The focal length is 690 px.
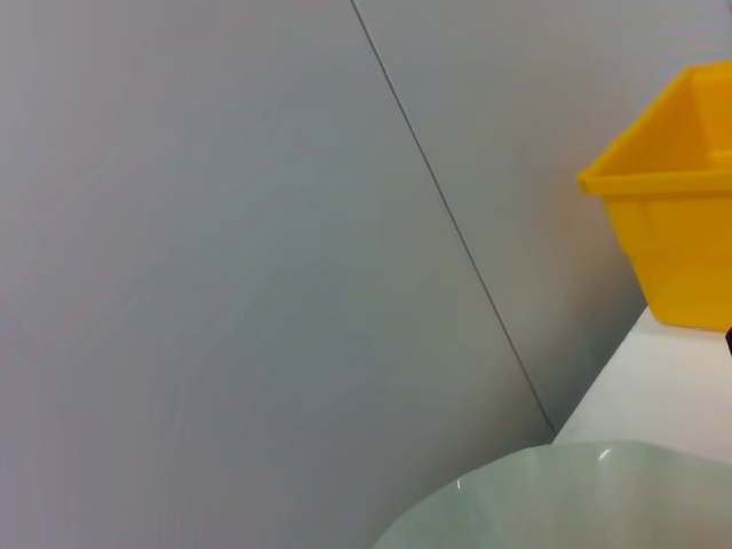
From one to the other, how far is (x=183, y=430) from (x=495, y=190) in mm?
235

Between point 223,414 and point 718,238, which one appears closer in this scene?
point 223,414

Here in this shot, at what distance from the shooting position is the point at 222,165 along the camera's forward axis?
1.010 feet

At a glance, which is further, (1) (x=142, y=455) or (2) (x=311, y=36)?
(2) (x=311, y=36)

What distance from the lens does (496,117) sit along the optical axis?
0.425m

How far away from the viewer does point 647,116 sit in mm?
425

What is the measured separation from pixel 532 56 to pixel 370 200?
0.543 feet

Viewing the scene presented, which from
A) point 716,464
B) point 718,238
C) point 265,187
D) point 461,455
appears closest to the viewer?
point 716,464

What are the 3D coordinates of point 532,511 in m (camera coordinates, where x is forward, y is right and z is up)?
(0.326, 0.081, -0.109)

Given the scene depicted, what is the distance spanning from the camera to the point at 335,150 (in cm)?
34.8

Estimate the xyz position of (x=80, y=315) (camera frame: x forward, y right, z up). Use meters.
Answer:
(0.272, -0.107, -0.015)

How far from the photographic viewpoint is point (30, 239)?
0.850 feet

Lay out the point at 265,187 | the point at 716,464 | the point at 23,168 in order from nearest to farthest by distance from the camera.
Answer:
1. the point at 23,168
2. the point at 716,464
3. the point at 265,187

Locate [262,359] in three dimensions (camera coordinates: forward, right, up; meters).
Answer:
(0.324, -0.044, -0.038)

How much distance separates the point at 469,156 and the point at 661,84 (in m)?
0.232

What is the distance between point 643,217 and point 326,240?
0.179 metres

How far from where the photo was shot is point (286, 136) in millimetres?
329

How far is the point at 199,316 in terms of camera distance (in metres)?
0.303

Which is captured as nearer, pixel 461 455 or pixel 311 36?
pixel 311 36

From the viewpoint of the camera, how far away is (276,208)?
32.6cm

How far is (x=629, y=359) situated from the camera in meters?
0.436

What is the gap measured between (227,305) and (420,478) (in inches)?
6.28
